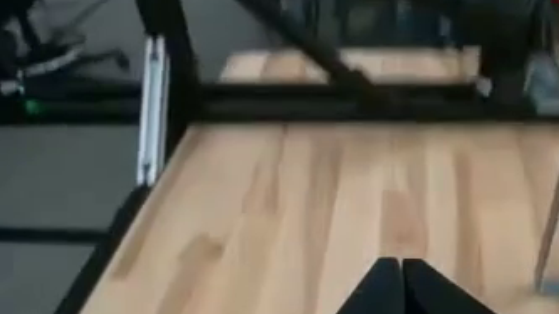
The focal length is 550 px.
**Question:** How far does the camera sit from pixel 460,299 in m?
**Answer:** 0.081 metres.

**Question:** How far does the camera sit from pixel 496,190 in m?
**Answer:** 0.493 metres.

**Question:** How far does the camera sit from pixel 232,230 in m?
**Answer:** 0.502 metres.

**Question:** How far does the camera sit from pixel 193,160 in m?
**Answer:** 0.603 metres.

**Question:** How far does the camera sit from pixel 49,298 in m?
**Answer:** 1.661 metres.

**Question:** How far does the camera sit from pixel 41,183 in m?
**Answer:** 2.162 metres.

